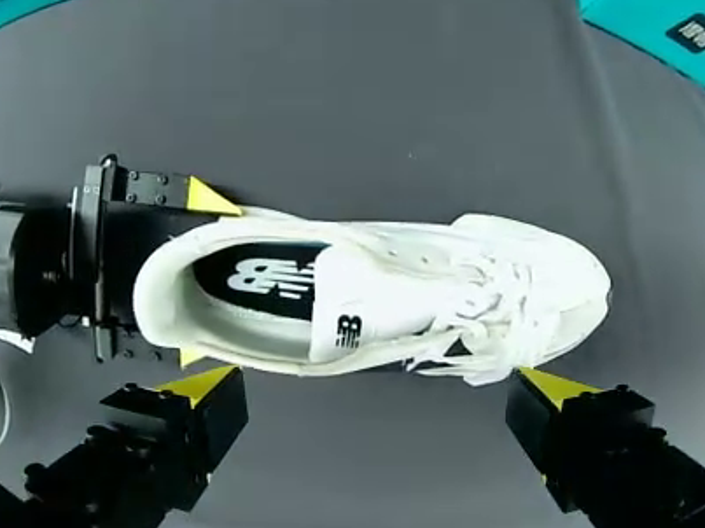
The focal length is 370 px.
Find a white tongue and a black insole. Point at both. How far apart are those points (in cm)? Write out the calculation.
White tongue: pixel (364, 301), depth ≈ 15.5 cm
Black insole: pixel (265, 278), depth ≈ 20.2 cm
Offset across the image ≈ 5.9 cm
Depth offset = 20.2 − 15.5 = 4.7 cm
Distance = √(offset across the image² + depth offset²) = √(5.9² + 4.7²) = 7.5 cm
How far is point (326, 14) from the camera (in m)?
0.246
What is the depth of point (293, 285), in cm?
20.6
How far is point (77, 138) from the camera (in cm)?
22.6
